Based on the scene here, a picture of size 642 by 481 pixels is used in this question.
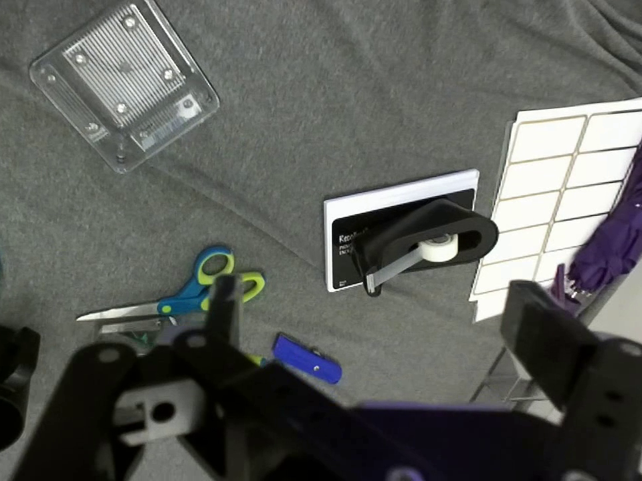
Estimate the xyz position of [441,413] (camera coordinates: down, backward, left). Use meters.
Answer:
(0.034, -0.096, -0.023)

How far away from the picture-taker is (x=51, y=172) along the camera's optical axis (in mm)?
434

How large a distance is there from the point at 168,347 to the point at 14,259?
436 mm

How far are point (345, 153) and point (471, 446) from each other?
0.461 m

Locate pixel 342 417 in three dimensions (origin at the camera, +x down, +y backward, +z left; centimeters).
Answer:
(3.0, -8.4, -0.3)

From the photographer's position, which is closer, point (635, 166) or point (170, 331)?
point (170, 331)

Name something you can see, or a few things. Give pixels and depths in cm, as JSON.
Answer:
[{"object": "tablecloth", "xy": [267, 139], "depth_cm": 49.2}]

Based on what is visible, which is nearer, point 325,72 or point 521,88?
point 325,72

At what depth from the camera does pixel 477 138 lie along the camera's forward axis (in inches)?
22.74

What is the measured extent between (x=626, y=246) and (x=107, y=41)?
668 millimetres

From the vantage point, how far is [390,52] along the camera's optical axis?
1.612 ft

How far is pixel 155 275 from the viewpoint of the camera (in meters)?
0.522

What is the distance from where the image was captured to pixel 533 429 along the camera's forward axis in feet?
0.307

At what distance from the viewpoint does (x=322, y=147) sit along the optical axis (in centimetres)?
51.7

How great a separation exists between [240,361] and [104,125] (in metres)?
0.394

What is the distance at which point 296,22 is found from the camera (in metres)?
0.446

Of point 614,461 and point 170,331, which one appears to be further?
point 170,331

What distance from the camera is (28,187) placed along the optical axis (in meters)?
0.433
